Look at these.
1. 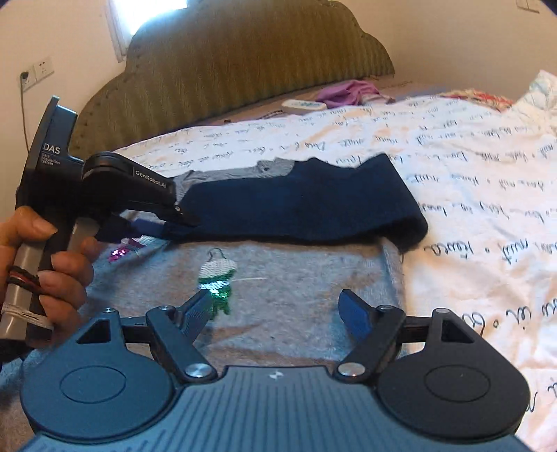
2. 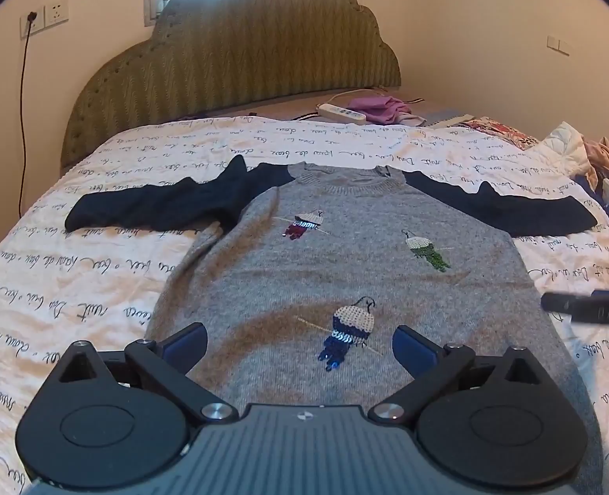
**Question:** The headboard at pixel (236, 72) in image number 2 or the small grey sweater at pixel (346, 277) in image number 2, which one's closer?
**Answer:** Closer: the small grey sweater

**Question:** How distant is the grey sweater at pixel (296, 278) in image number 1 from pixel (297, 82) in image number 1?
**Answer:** Roughly 130.8 centimetres.

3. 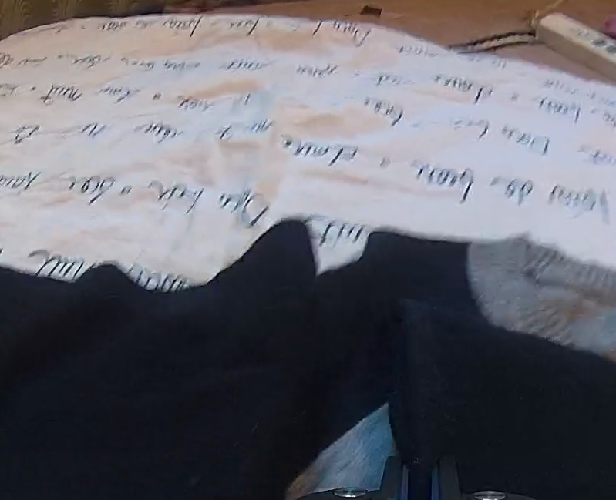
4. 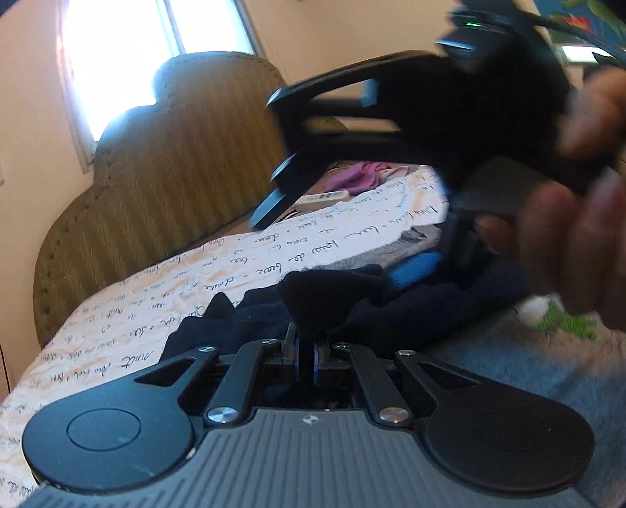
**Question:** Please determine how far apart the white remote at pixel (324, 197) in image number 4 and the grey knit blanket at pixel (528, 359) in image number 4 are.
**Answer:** I get 77.4 centimetres.

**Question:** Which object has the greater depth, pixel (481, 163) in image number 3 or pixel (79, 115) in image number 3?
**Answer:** Pixel (79, 115) in image number 3 is deeper.

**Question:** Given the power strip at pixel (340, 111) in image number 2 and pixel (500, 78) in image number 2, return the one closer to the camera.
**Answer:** The power strip at pixel (340, 111) in image number 2 is nearer the lens.

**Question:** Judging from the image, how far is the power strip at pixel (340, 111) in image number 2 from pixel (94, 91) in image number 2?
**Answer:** Roughly 83.2 centimetres.

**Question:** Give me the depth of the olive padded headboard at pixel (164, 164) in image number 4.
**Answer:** It's 87.3 centimetres away.

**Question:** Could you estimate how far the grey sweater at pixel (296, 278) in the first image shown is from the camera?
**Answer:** 19.2 centimetres or so.

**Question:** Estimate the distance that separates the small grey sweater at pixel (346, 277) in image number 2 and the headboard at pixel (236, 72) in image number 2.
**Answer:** Straight line: 105.6 centimetres.

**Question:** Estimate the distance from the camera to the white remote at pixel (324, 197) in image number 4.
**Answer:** About 85.8 centimetres from the camera.

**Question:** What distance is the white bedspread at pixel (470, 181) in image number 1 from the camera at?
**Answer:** Approximately 24.1 centimetres.

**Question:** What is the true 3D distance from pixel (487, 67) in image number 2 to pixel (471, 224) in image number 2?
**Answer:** The distance is about 187.1 centimetres.

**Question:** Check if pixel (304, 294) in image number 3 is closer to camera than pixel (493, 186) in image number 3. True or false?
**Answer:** True

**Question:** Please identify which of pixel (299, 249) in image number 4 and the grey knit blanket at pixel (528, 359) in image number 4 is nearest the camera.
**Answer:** The grey knit blanket at pixel (528, 359) in image number 4 is nearer the lens.

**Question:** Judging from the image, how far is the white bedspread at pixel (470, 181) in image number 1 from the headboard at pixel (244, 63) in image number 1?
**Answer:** The distance is about 111.1 centimetres.

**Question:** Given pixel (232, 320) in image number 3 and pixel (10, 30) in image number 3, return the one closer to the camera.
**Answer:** Pixel (232, 320) in image number 3 is closest.

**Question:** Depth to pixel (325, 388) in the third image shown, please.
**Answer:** That's 19.1 centimetres.

